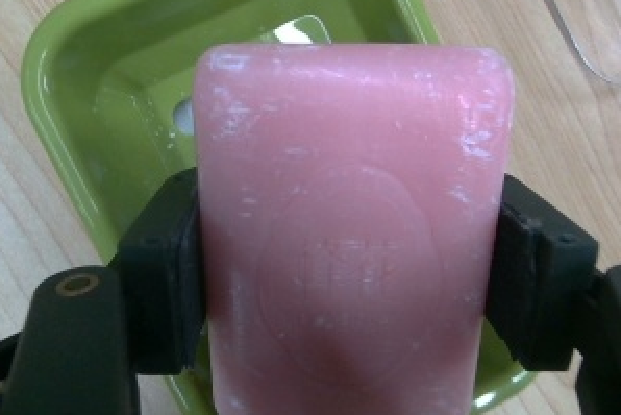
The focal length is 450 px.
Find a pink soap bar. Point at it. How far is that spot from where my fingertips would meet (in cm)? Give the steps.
Where the fingertips would meet: at (347, 220), depth: about 11.2 cm
Pink soap bar: at (353, 132), depth: about 6.9 cm
Ahead = object depth - fingertip depth = 6.9 - 11.2 = -4.3 cm
Right of the fingertips: about -0.3 cm
Down from the fingertips: about -1.7 cm
Total distance = sqrt(ahead^2 + right^2 + down^2) = sqrt((-4.3)^2 + (-0.3)^2 + (-1.7)^2) = 4.6 cm
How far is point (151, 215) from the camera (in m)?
0.077
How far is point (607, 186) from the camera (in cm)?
14.8
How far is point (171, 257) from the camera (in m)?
0.069
